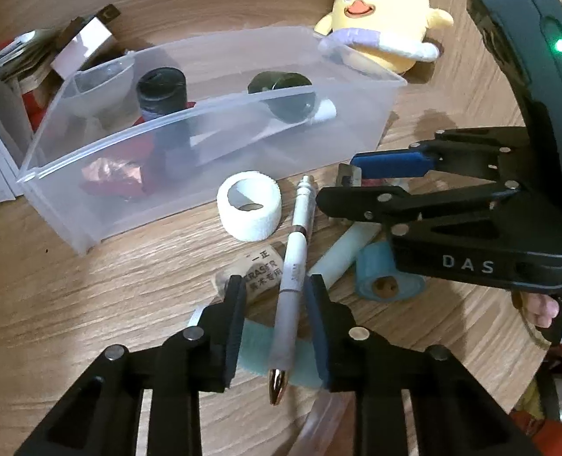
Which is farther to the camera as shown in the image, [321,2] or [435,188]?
[321,2]

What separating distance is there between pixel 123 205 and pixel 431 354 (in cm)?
16.8

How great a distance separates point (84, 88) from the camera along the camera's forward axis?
0.590 ft

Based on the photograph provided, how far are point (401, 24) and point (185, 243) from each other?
13.25 inches

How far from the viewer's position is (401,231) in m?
0.091

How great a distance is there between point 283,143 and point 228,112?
0.048 metres

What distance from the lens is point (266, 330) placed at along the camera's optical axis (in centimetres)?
12.1

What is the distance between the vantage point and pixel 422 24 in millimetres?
228

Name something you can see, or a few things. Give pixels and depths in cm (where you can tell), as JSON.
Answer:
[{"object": "clear plastic bin", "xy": [208, 161]}, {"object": "white pen", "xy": [292, 278], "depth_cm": 12.8}]

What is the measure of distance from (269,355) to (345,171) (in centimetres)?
12.2

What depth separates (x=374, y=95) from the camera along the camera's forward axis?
159mm

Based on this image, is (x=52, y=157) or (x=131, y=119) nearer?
(x=52, y=157)

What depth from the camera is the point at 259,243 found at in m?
0.163

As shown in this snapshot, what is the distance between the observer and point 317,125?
0.163m

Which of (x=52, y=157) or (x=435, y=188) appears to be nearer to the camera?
(x=52, y=157)

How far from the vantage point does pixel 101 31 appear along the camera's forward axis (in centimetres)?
17.0

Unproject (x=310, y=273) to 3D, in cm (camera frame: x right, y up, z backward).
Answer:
(1.6, -2.4, -13.9)

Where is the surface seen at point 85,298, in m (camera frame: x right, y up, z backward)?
(-0.123, -0.046, -0.131)
